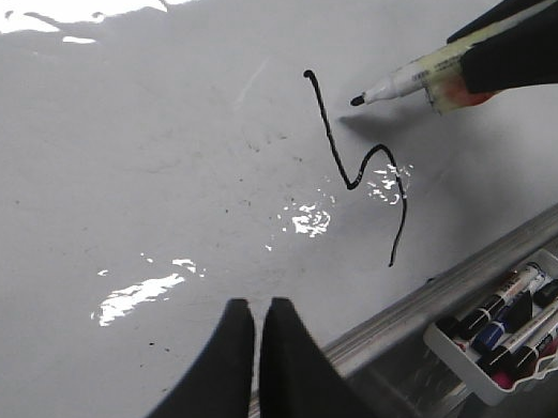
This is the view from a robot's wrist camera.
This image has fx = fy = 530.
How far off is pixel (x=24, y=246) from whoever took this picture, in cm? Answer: about 20.7 cm
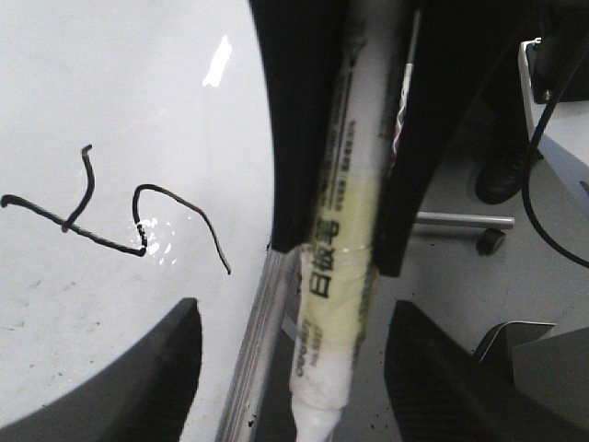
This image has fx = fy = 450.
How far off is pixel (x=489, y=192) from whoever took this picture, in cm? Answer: about 126.5 cm
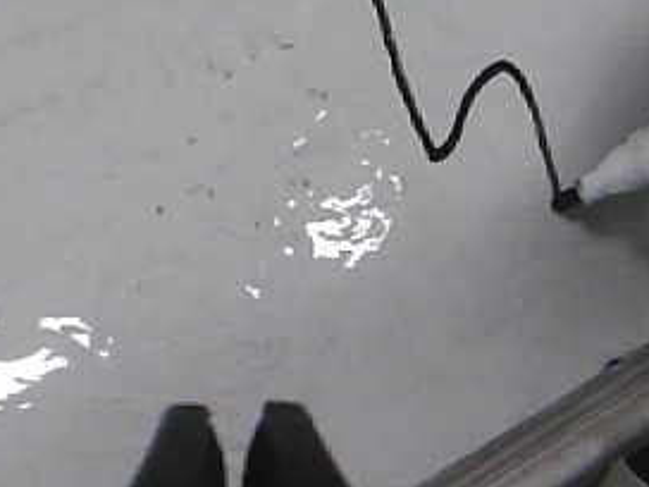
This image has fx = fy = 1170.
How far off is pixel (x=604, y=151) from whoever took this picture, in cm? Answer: about 33.9 cm
